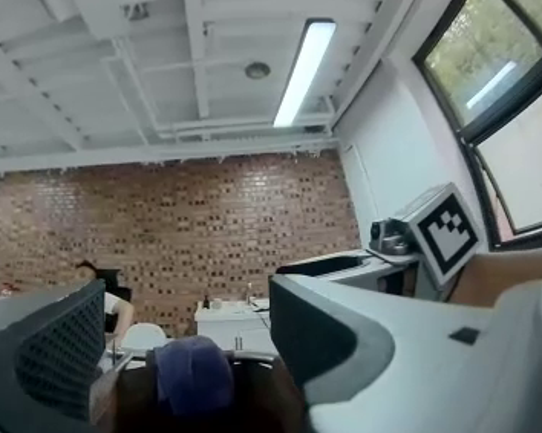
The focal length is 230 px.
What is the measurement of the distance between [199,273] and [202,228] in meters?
0.488

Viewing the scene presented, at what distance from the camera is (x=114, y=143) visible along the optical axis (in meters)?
2.556

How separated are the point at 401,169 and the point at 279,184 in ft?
4.266

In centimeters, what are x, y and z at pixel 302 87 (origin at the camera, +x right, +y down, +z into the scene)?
(30.2, -100.8, 173.1)

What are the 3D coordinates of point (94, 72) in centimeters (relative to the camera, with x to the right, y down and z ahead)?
(-153.8, -128.5, 139.4)

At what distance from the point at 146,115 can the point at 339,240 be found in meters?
2.704

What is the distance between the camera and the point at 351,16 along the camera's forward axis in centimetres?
156.9

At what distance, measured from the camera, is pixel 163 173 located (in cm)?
254.3

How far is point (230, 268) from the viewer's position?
251.6 centimetres

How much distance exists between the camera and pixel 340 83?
2.395 metres

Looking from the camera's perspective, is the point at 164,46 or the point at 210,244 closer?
the point at 164,46

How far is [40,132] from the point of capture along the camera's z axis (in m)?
1.985

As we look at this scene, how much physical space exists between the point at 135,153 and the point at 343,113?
8.852 feet

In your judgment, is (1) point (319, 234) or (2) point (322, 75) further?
(1) point (319, 234)

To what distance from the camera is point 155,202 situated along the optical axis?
8.072ft

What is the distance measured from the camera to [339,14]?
1.536 meters

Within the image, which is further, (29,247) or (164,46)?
(29,247)

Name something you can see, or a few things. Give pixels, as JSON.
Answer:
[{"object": "dark blue cloth", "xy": [190, 375]}]
